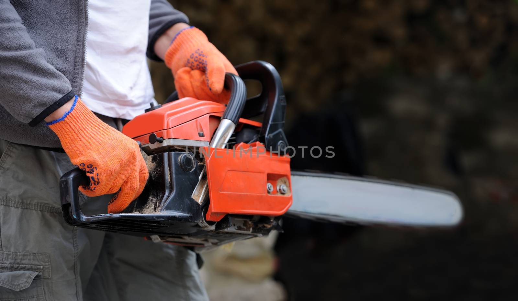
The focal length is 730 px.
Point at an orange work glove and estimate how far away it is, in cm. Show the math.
Position in the image: (101, 155)
Opposite edges: (66, 113), (136, 198)
Size in pixels = sqrt((136 - 66)**2 + (198 - 113)**2) = 110 px
Real size ~ 16.3 cm
Distance from the camera = focal length * real size / size in pixels = 730 * 16.3 / 110 = 108.2 cm
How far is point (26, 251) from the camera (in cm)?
113.3
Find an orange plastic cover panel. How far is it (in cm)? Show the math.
Position in the image: (171, 116)
Opposite edges: (122, 130), (224, 104)
Size in pixels = sqrt((224 - 122)**2 + (130 - 104)**2) = 105 px
Real size ~ 16.9 cm
Distance from the camera = focal length * real size / size in pixels = 730 * 16.9 / 105 = 117.5 cm
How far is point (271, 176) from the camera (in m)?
1.266
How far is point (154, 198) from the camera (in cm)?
115.1
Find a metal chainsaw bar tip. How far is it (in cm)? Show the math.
Position in the image: (371, 201)
Opposite edges: (294, 193), (461, 210)
Size in pixels = sqrt((461 - 294)**2 + (210 - 193)**2) = 168 px
Real size ~ 35.9 cm
Distance from the camera = focal length * real size / size in pixels = 730 * 35.9 / 168 = 156.0 cm
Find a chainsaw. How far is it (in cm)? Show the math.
Position in the image: (243, 176)
Opposite edges: (66, 173), (454, 195)
Size in pixels = sqrt((454 - 66)**2 + (195 - 173)**2) = 389 px
Real size ~ 64.7 cm
Distance from the camera = focal length * real size / size in pixels = 730 * 64.7 / 389 = 121.4 cm
